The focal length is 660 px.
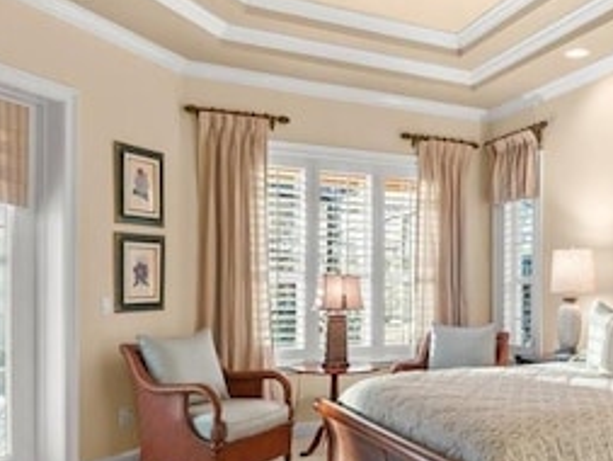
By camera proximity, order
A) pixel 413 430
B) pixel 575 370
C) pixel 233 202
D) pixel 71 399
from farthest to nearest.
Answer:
pixel 233 202 > pixel 71 399 > pixel 575 370 > pixel 413 430

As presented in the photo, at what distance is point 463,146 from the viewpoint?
19.9 feet

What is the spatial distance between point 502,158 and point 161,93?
2889 millimetres

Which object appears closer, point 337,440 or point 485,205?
point 337,440

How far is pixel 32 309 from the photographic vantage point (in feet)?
14.9

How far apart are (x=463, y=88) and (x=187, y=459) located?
3.69 meters

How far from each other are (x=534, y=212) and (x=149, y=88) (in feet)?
10.5

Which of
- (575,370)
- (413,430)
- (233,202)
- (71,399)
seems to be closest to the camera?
(413,430)

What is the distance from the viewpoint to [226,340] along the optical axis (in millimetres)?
5217

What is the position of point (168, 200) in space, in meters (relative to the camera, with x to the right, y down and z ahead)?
(-0.95, -0.20, 5.21)

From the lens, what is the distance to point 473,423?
7.65 feet

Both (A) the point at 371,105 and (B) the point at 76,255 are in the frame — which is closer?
(B) the point at 76,255

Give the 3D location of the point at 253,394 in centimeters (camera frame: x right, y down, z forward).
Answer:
(-35, 121, 491)

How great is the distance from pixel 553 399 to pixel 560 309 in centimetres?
247

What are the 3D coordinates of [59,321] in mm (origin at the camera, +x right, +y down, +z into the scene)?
(-1473, 588, 4481)

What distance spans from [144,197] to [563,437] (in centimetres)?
360

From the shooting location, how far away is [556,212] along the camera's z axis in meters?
5.26

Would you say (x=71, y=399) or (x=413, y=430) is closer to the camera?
(x=413, y=430)

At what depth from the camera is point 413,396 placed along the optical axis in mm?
2853

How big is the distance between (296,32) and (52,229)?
6.98ft

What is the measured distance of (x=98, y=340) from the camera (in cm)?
467

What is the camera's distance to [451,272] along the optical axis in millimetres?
5865

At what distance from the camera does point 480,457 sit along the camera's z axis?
7.15ft
